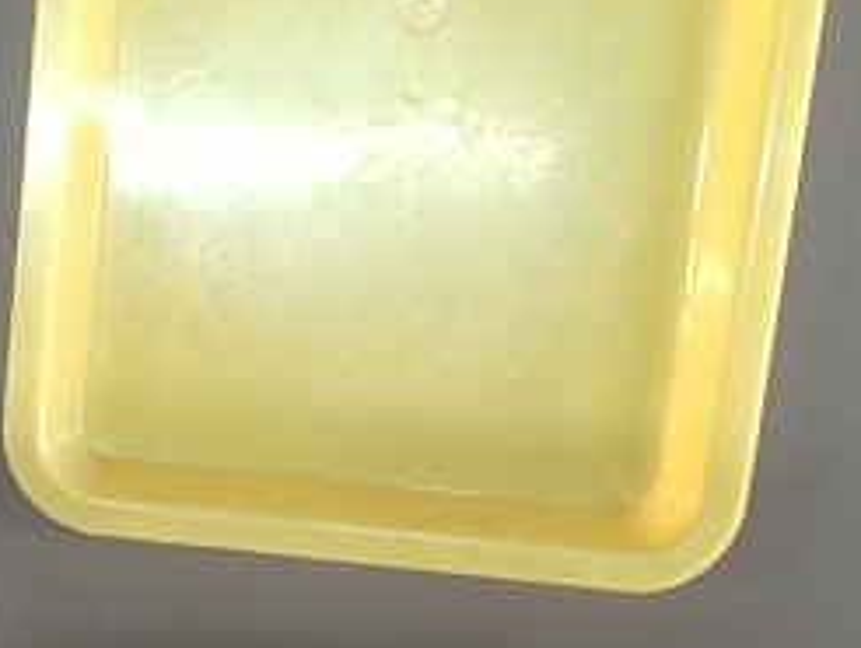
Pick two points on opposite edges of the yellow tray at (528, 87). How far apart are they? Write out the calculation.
Real size ≈ 26.2 cm
Edge pixels: (37, 45), (804, 112)
Size in the image = √((804 - 37)² + (112 - 45)²) = 770 px
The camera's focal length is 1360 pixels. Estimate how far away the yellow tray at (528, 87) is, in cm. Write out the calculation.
Distance from the camera = focal length × real size / size in the image = 1360 × 26.2 / 770 = 46.3 cm
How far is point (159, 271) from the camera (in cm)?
49.6
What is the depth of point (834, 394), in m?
0.501
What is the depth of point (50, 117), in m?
0.463
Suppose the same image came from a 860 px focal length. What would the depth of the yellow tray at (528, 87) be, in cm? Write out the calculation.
Distance from the camera = focal length × real size / size in the image = 860 × 26.2 / 770 = 29.3 cm
